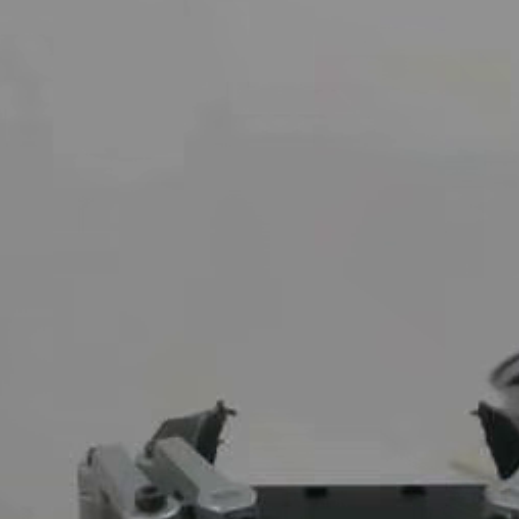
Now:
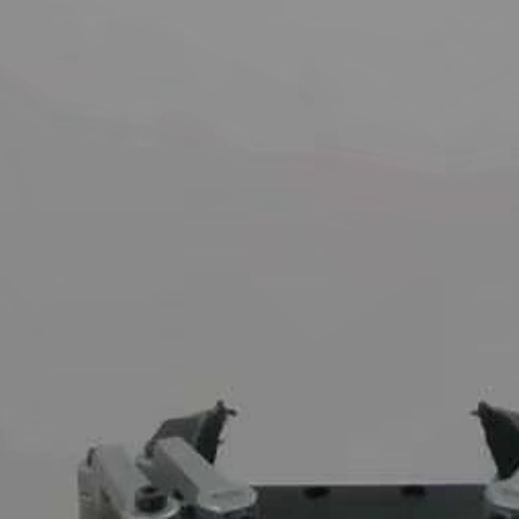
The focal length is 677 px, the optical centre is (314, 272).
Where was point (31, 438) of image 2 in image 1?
[50, 343]
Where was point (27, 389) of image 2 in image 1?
[44, 296]
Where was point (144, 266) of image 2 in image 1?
[153, 176]
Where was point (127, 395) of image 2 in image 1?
[141, 302]
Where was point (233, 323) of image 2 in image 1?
[243, 232]
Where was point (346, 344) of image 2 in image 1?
[354, 252]
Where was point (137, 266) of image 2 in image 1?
[147, 176]
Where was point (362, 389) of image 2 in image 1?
[370, 296]
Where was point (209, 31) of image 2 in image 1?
out of view
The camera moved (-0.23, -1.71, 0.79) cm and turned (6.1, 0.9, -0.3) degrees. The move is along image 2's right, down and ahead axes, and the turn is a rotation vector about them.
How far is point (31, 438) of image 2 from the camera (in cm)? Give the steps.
Match in image 1: (50, 343)
Lens distortion: small
With the camera's turn undone = (50, 343) rotated by (-6.1, -0.9, 0.3) degrees = (32, 416)
Shift in y = 416 - 438 = -22 px
Pixels from centre = 416 - 272 = 144 px
Depth = (focal length * move down - pixels from centre * move ahead) / shift = (677 * (-1.71) - 144 * 0.79) / (-22) = (-1157.67 - 113.76) / (-22) = -1271.43 / (-22) = 57.8 cm
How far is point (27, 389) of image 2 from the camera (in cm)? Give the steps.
Match in image 1: (44, 296)
Lens distortion: small
With the camera's turn undone = (44, 296) rotated by (-6.1, -0.9, 0.3) degrees = (29, 368)
Shift in y = 368 - 389 = -21 px
Pixels from centre = 368 - 272 = 96 px
Depth = (focal length * move down - pixels from centre * move ahead) / shift = (677 * (-1.71) - 96 * 0.79) / (-21) = (-1157.67 - 75.84) / (-21) = -1233.51 / (-21) = 58.7 cm
